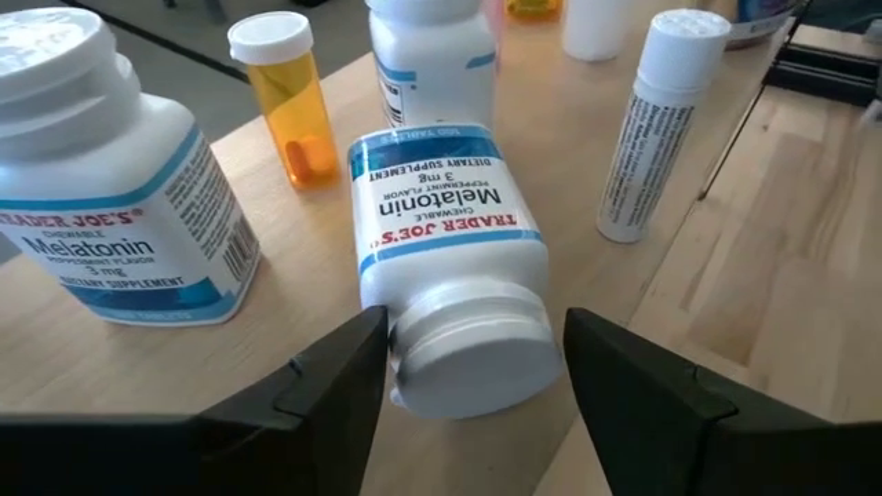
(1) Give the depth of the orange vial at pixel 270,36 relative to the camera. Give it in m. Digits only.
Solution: 0.134
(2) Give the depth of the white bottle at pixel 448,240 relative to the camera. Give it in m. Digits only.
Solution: 0.106
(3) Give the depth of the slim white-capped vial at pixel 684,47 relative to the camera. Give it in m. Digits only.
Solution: 0.110
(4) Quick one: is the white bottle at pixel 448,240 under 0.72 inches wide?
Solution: no
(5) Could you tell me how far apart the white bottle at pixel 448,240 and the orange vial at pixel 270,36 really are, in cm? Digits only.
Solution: 8.7
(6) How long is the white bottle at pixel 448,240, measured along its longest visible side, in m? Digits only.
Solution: 0.078
